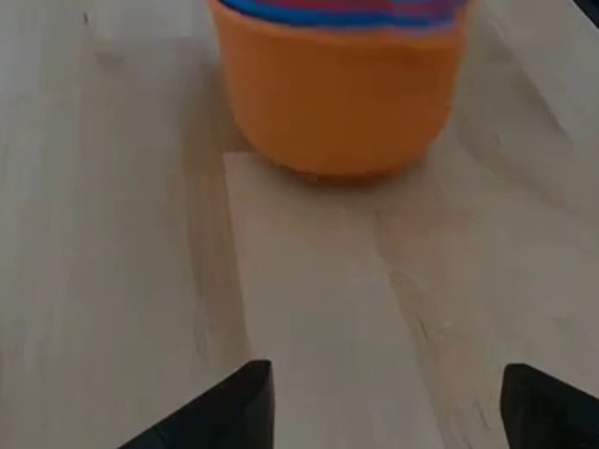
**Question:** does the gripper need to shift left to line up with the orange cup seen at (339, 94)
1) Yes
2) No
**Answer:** 1

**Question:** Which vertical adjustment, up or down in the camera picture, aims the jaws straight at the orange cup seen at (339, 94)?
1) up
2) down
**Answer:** 1

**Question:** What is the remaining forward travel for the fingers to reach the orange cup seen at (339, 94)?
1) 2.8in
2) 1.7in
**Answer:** 1

